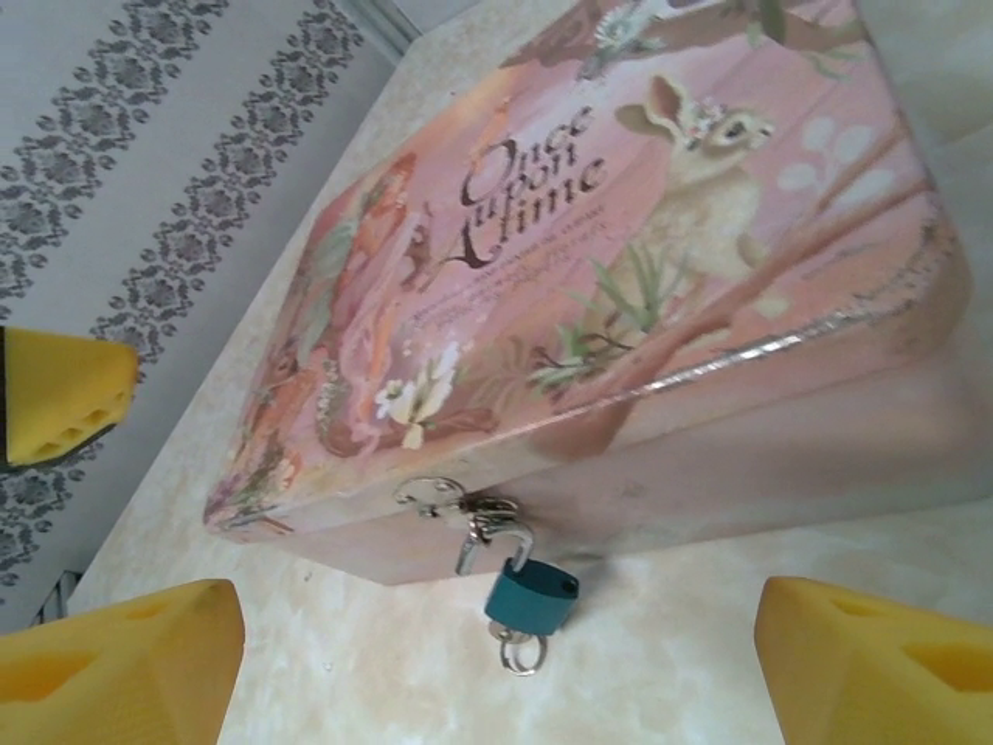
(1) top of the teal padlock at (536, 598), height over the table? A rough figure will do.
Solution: approx. 4cm
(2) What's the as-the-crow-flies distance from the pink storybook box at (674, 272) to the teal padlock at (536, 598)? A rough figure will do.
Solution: approx. 11cm
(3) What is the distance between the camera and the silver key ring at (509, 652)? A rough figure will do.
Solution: approx. 21cm
